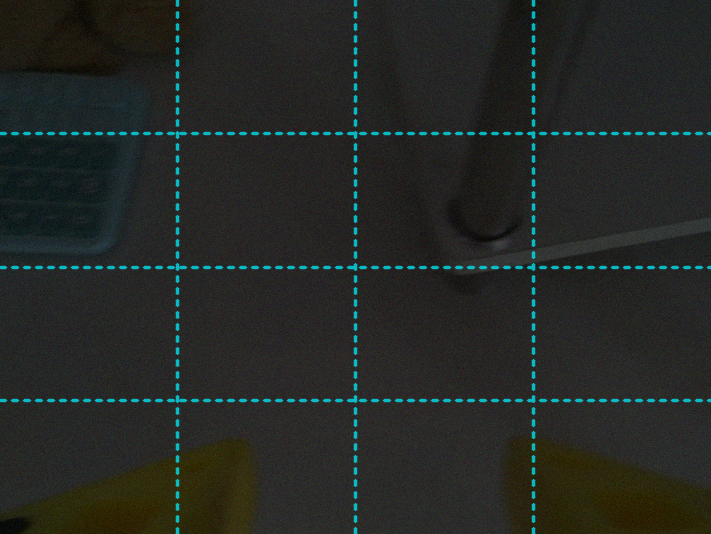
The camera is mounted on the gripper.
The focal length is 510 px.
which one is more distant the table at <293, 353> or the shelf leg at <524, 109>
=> The table
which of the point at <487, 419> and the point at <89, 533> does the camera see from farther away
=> The point at <487, 419>
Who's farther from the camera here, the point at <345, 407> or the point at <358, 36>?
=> The point at <358, 36>
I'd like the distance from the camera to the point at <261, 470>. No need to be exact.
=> About 235 mm
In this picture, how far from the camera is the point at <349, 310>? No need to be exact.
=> About 262 mm
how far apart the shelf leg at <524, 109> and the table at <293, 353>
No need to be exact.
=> About 165 mm
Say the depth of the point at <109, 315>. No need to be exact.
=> About 273 mm
